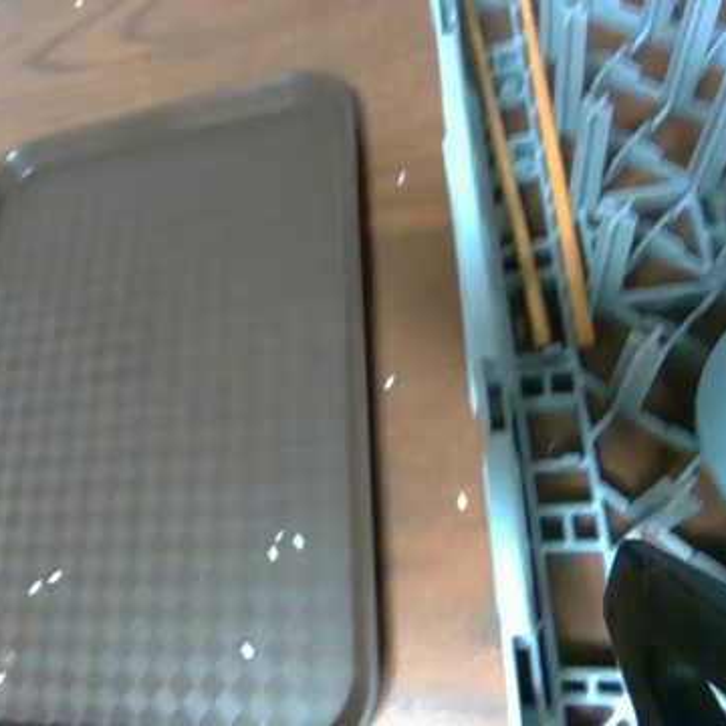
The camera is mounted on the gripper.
The gripper's remaining advance to be level with the dark brown serving tray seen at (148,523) is twenty-three centimetres.
Relative to the jaws, the side-to-side position of the dark brown serving tray is seven centimetres to the left.
